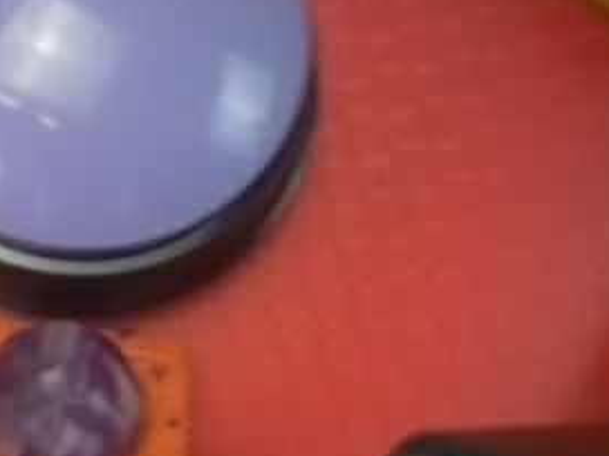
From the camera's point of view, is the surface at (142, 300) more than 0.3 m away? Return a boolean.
False
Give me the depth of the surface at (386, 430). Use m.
Approximately 0.146 m.
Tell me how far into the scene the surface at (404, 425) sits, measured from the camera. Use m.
Approximately 0.147 m.
